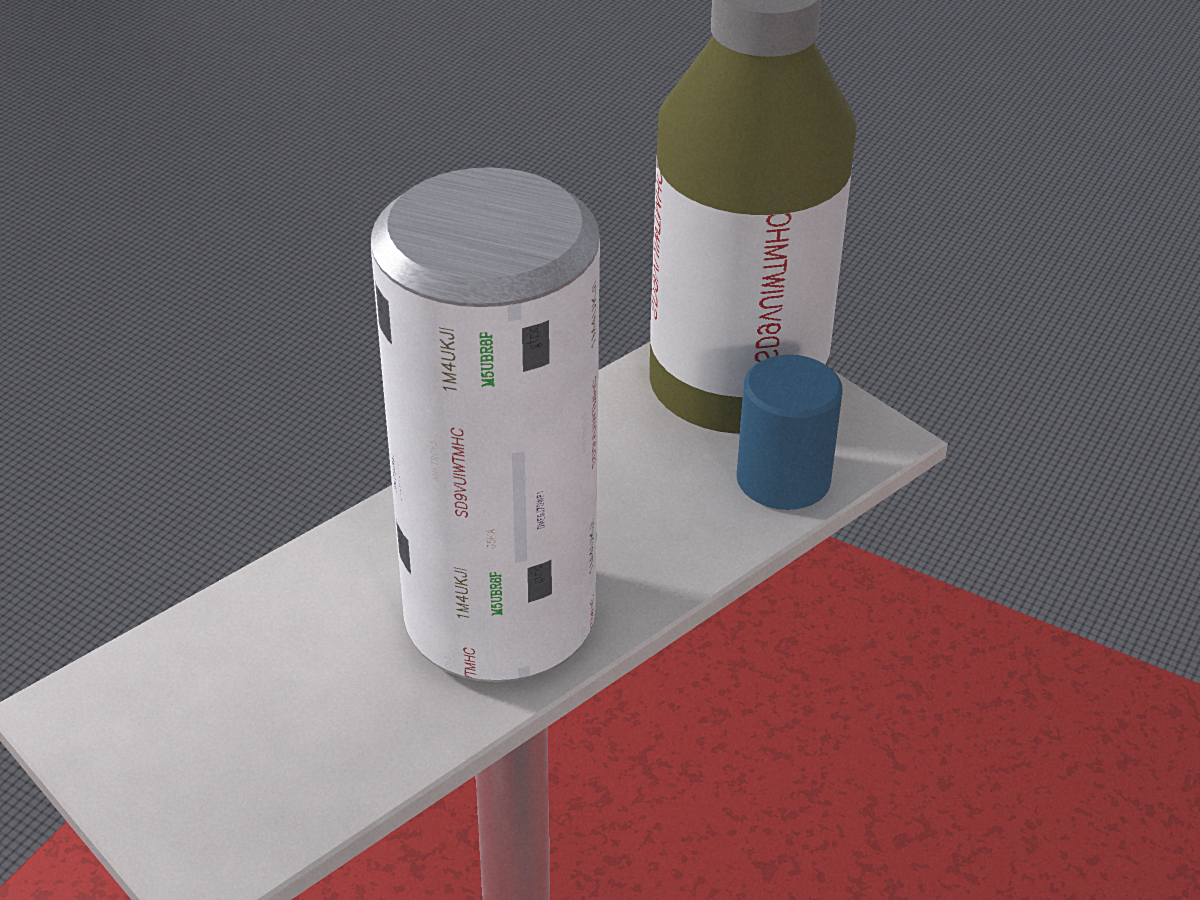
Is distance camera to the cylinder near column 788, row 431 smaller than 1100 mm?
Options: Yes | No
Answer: Yes
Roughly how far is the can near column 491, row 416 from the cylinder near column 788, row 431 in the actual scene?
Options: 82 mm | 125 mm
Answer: 125 mm
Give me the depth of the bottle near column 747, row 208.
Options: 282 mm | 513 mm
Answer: 513 mm
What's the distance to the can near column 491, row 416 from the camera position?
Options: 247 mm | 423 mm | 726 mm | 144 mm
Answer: 423 mm
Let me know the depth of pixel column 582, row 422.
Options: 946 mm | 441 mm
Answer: 441 mm
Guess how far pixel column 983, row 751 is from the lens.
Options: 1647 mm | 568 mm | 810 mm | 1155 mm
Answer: 810 mm
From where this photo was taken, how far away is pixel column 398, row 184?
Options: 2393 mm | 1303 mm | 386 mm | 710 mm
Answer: 2393 mm
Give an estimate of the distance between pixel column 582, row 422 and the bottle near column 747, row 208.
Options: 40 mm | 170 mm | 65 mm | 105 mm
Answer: 105 mm
